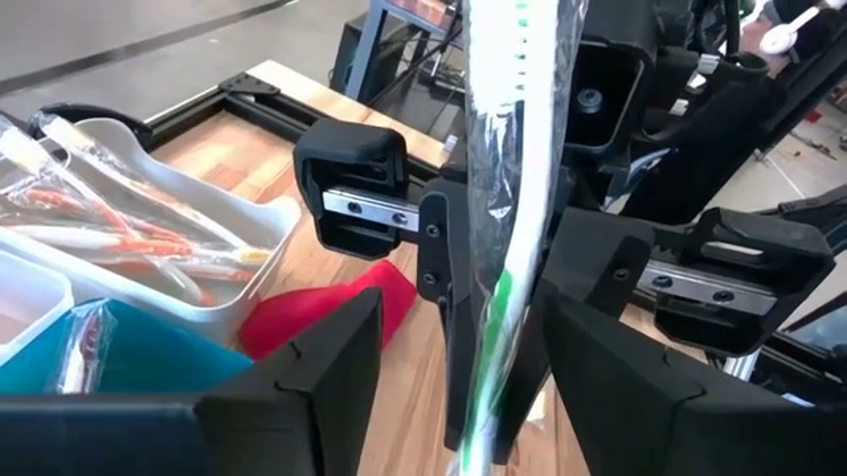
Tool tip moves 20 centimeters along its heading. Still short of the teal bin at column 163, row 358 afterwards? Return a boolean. false
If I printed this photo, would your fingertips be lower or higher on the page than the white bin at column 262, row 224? The fingertips are lower in the photo.
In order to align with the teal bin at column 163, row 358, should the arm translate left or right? Confirmed: left.
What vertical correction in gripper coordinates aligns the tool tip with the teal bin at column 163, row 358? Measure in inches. It's 5 inches down in the gripper's frame.
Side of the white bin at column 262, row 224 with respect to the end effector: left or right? It's left for the white bin at column 262, row 224.
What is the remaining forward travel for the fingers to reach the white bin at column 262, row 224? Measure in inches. Approx. 11 inches.
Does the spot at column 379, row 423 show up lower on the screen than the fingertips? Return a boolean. True.
